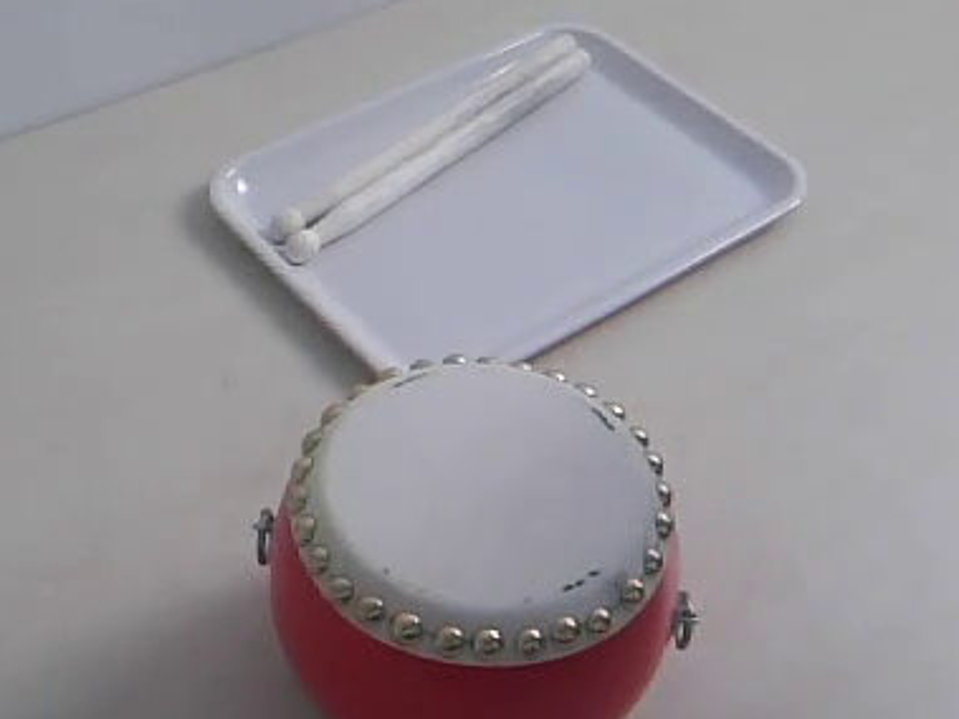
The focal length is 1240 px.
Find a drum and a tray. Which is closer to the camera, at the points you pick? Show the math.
Drum: at (466, 548), depth ≈ 37.3 cm
Tray: at (623, 183), depth ≈ 63.3 cm
Compare the depths: 37.3 < 63.3
Answer: drum
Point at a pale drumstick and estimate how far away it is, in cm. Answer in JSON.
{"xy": [398, 183], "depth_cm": 62.2}
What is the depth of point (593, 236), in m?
0.61
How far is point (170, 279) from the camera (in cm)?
59.6
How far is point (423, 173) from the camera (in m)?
0.63
